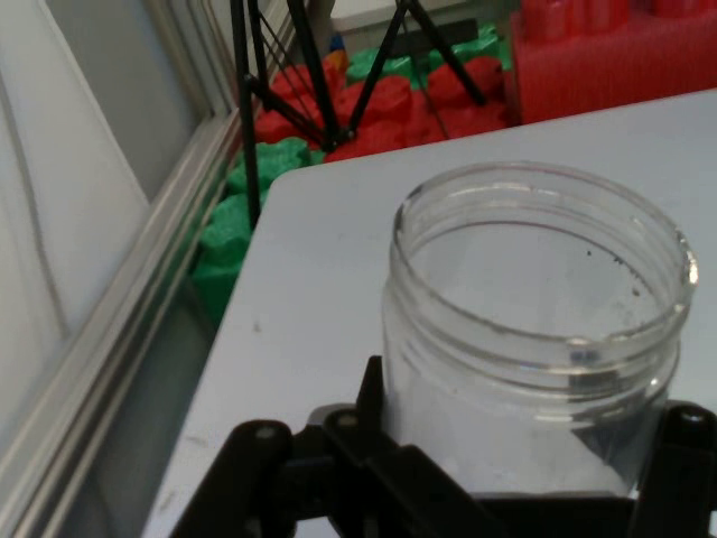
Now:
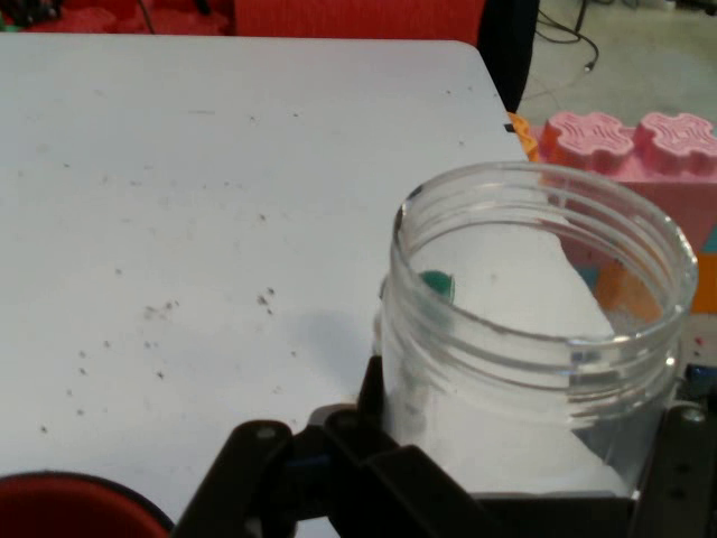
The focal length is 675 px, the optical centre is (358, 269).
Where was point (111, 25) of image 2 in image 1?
[399, 134]
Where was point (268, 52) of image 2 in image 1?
[564, 133]
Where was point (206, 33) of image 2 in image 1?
[486, 123]
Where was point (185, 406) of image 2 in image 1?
hidden
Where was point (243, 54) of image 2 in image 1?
[540, 141]
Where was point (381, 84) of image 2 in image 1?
[696, 143]
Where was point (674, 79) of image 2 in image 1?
out of view
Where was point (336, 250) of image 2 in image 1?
[711, 331]
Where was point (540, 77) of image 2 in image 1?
out of view
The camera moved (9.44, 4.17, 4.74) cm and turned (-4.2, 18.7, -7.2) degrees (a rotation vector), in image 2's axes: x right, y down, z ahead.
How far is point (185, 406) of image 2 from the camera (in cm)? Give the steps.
In image 1: hidden, so can't triangulate
Depth ~ 39.8 cm
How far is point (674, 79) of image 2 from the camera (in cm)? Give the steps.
In image 1: out of view, so can't triangulate
Depth ~ 189.9 cm
